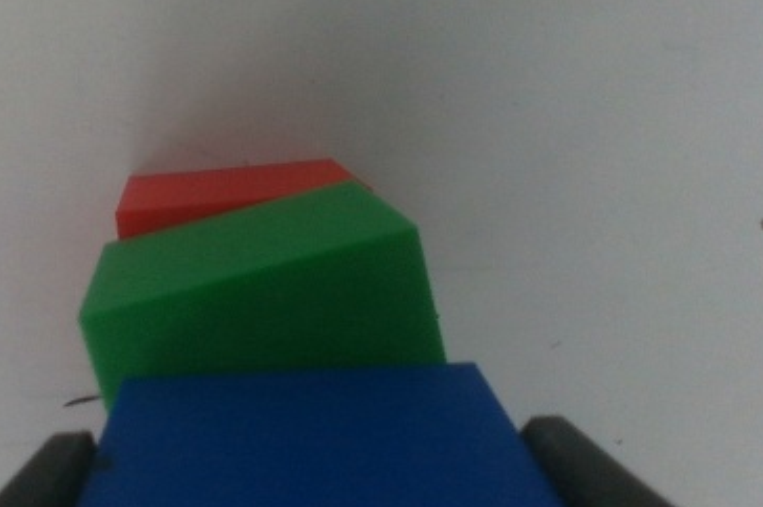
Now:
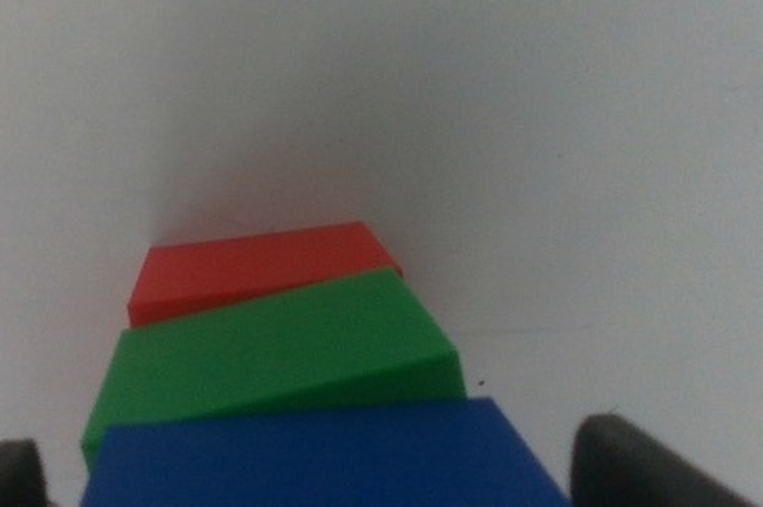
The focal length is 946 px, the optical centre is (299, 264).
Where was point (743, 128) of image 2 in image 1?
[684, 85]
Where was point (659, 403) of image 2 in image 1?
[599, 340]
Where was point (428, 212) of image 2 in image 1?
[394, 152]
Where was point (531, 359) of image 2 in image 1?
[484, 295]
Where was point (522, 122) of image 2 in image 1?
[484, 70]
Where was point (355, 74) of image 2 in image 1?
[330, 17]
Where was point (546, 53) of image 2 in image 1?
[507, 6]
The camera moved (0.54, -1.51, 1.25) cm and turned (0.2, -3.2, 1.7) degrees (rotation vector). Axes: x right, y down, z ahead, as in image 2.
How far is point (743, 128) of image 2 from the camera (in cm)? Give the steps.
Match in image 1: (684, 85)
Lens distortion: small
Without the rotation = (684, 85) rotated by (-0.2, 3.2, -1.7) degrees = (741, 72)
Parallax in y = 72 − 128 = -56 px
Pixels from centre = 72 − 264 = -192 px
Depth = (focal length × move down − pixels from centre × move ahead) ÷ parallax = (946 × (-1.51) − (-192) × 1.25) ÷ (-56) = (-1428.46 − (-240)) ÷ (-56) = -1188.46 ÷ (-56) = 21.2 cm
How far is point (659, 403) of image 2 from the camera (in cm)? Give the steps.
Match in image 1: (599, 340)
Lens distortion: small
Without the rotation = (599, 340) rotated by (-0.2, 3.2, -1.7) degrees = (661, 335)
Parallax in y = 335 − 403 = -68 px
Pixels from centre = 335 − 264 = 71 px
Depth = (focal length × move down − pixels from centre × move ahead) ÷ parallax = (946 × (-1.51) − 71 × 1.25) ÷ (-68) = (-1428.46 − 88.75) ÷ (-68) = -1517.21 ÷ (-68) = 22.3 cm
